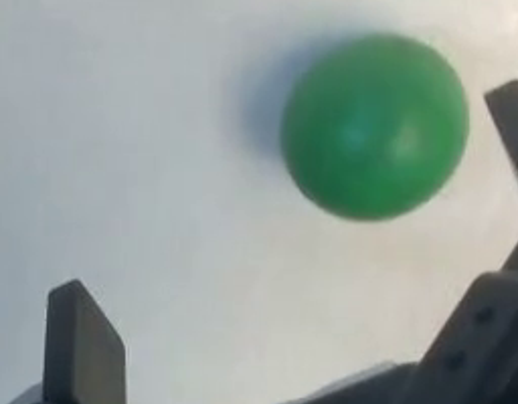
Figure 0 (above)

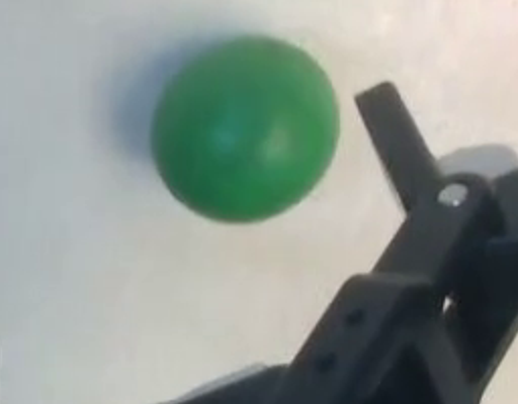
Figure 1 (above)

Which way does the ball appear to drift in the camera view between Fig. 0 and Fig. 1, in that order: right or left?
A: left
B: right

A

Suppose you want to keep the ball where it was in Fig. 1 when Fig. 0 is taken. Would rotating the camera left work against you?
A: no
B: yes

B

